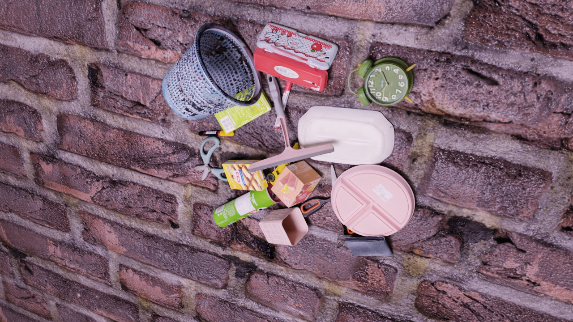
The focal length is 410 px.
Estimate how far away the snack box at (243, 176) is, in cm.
121.5
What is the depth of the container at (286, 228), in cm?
124.1
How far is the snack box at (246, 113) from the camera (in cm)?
115.6
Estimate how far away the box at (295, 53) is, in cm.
105.7
